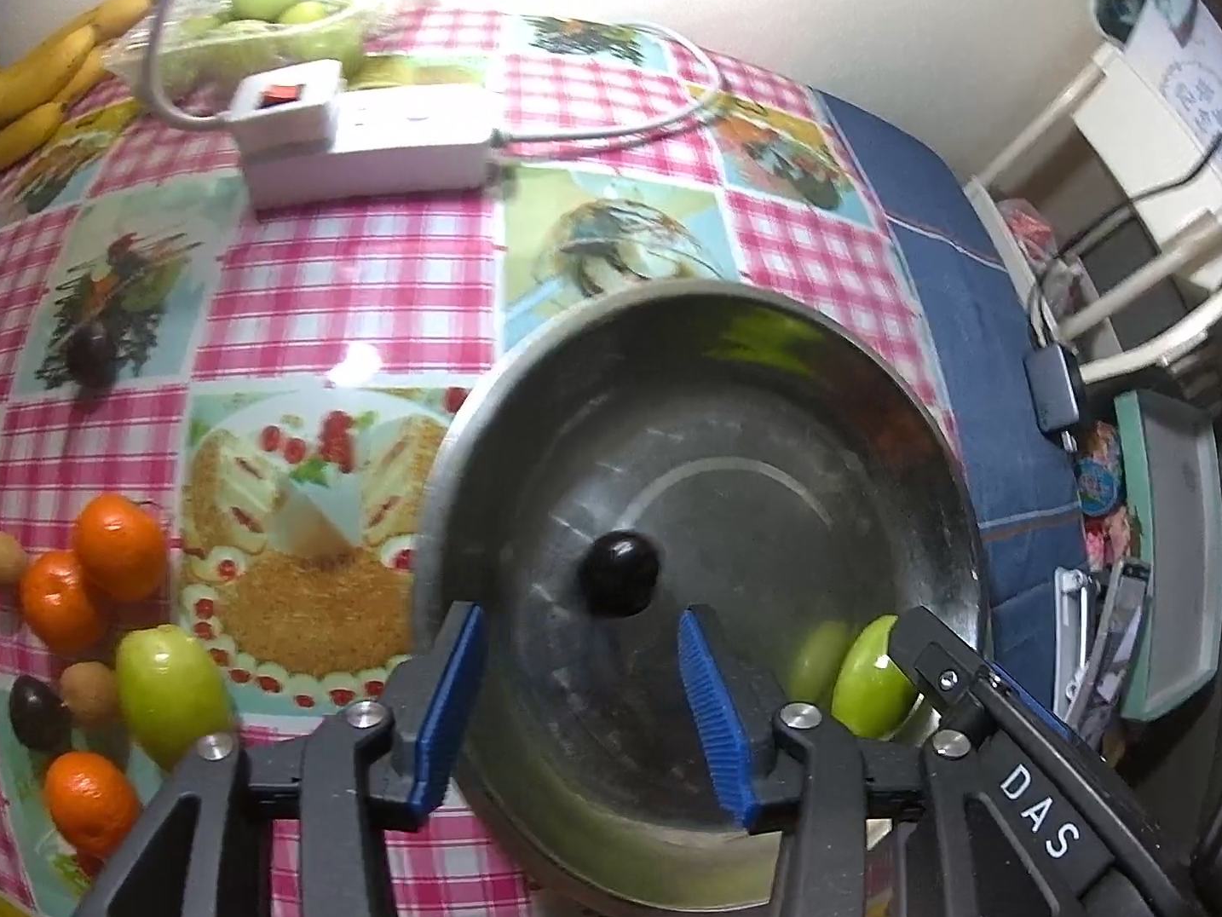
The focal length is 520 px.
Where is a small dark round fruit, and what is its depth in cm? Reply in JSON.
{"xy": [622, 572], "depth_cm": 15.5}
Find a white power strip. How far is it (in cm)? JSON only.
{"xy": [362, 133], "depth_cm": 17.0}
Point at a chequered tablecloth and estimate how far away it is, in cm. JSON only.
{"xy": [362, 279], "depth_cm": 18.4}
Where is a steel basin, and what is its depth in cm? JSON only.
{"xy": [890, 407], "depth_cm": 19.6}
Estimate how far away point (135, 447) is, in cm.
14.5
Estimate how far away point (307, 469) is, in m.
0.161
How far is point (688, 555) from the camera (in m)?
0.184
